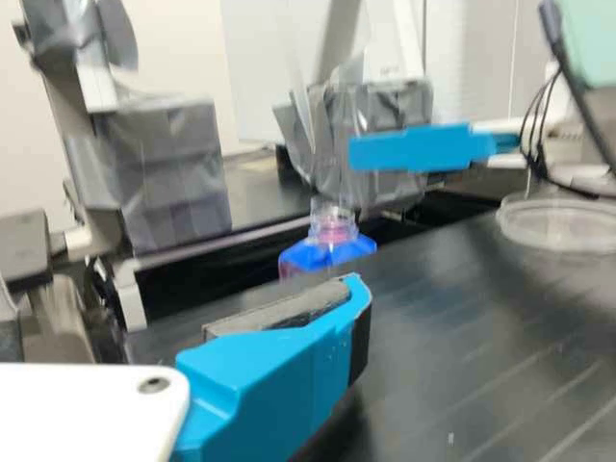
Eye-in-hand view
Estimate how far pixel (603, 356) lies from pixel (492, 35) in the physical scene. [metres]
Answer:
0.378
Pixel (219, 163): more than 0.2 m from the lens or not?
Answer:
Yes
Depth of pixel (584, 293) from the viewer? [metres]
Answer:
0.229
